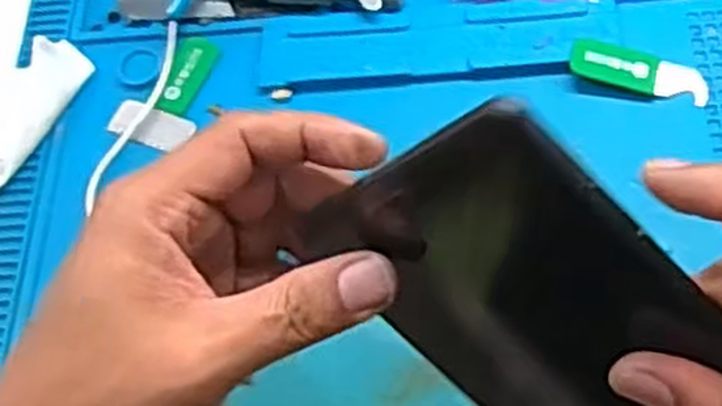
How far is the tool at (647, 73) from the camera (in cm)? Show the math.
Edges: (569, 55), (709, 90)
Real size across the view ≈ 7.4 cm
Size in pixels = √((709 - 569)² + (90 - 55)²) = 144 px
Focal length ≈ 960 px
Distance = focal length × real size / size in pixels = 960 × 7.4 / 144 = 49.3 cm
